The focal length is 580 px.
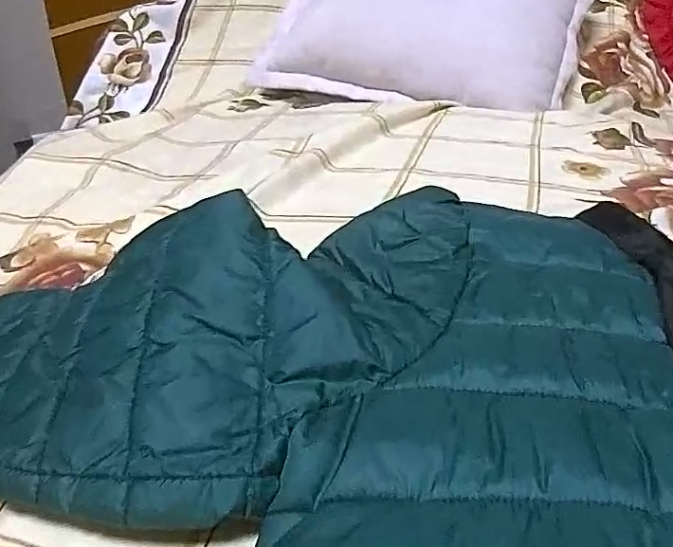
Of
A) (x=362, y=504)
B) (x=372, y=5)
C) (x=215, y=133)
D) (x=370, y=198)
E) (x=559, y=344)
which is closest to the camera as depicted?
(x=362, y=504)

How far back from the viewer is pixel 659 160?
522 mm

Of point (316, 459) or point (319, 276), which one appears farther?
point (319, 276)

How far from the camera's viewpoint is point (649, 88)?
0.840 metres

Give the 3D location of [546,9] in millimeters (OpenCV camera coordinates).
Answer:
(265, -370, 695)

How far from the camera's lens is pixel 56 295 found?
0.325 meters

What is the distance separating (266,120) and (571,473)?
569 mm

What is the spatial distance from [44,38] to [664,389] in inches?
57.29

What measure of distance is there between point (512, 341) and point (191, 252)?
147 mm

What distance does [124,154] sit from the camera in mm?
570

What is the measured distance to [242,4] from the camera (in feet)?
2.718

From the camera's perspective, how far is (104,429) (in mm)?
209

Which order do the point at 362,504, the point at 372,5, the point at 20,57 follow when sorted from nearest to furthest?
the point at 362,504 → the point at 372,5 → the point at 20,57

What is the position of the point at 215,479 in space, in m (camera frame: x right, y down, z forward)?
(-0.043, 0.070, 0.191)

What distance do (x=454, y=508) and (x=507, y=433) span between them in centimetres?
3.9

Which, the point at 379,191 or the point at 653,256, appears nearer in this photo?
the point at 653,256

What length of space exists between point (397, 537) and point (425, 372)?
0.076 meters

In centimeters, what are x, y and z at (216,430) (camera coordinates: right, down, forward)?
(-4.4, 5.6, 20.4)

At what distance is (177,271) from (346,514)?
13.3 centimetres

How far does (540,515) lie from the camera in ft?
0.550

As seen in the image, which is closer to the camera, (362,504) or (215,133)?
(362,504)

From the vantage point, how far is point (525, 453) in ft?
0.623

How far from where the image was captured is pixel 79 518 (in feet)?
0.711
